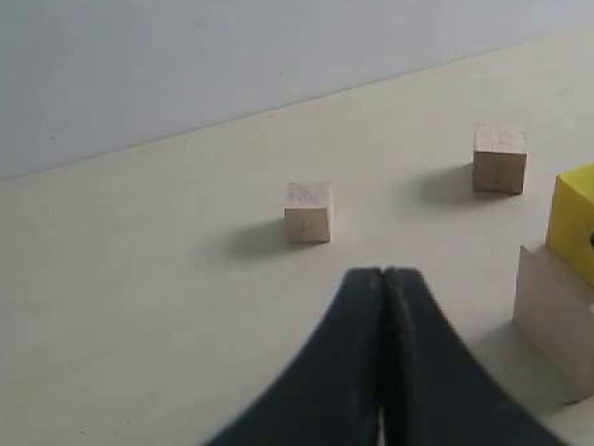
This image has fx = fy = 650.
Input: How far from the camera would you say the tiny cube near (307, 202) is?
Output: Around 57.5 centimetres.
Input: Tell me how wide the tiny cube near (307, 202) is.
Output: Around 4.1 centimetres.
